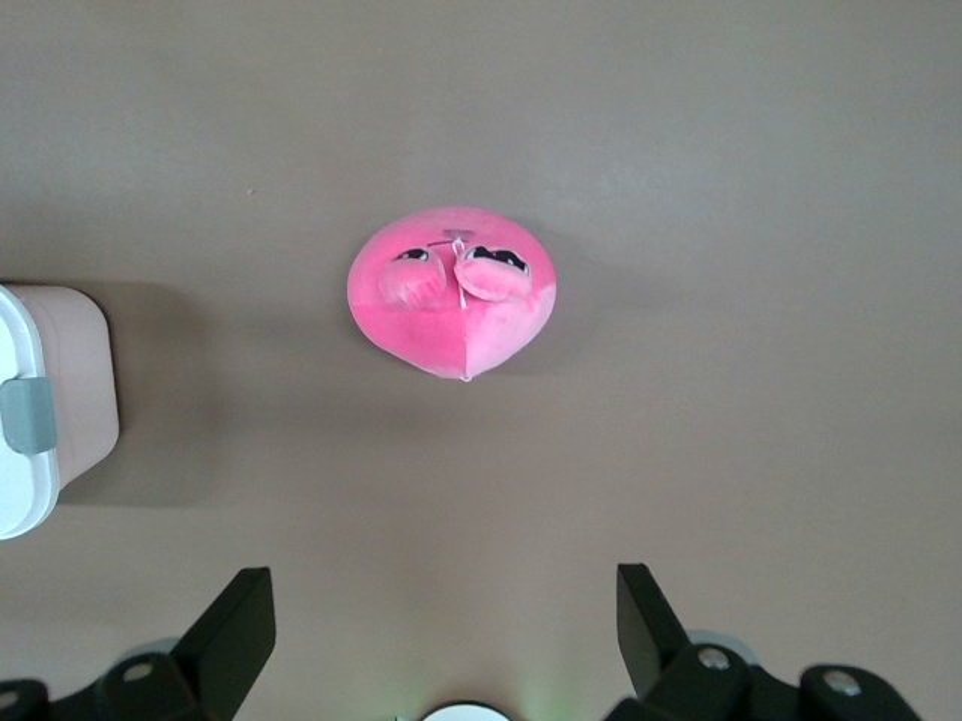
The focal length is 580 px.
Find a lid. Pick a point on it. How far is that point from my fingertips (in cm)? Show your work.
Where the fingertips would meet: pixel (446, 574), depth: about 16.4 cm
Lid: pixel (27, 428), depth: about 48.3 cm
Forward = object depth - fingertip depth = 48.3 - 16.4 = 31.9 cm
Right of the fingertips: about -37.2 cm
Down from the fingertips: about -0.4 cm
Straight-line distance = sqrt(forward^2 + right^2 + down^2) = sqrt(31.9^2 + (-37.2)^2 + (-0.4)^2) = 49.0 cm
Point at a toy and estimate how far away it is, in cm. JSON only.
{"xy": [453, 284], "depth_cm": 44.4}
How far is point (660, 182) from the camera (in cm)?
57.1
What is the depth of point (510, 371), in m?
0.617
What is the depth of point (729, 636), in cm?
67.8
